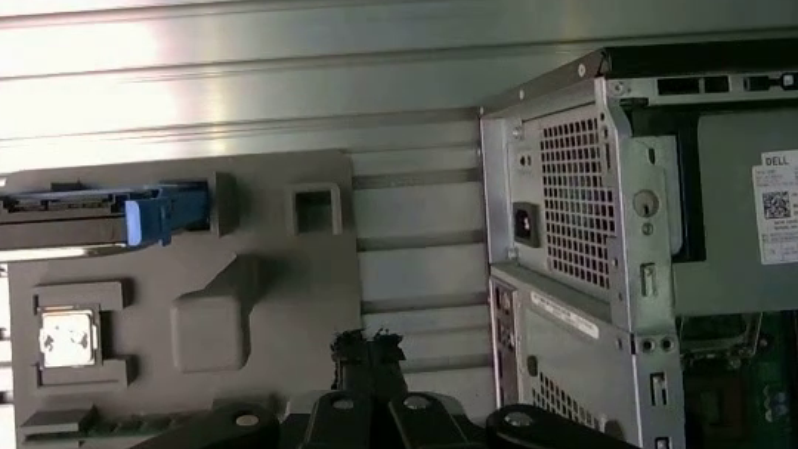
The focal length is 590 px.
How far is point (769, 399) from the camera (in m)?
0.355
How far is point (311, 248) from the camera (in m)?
0.366
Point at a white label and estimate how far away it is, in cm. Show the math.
Pixel: (779, 177)
Endpoints: (778, 152), (778, 263)
Size in pixels = 263 - 152 = 111 px
Actual size: about 4.2 cm
Distance from the camera = focal length * actual size / size in pixels = 590 * 4.2 / 111 = 22.3 cm
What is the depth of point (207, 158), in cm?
37.0
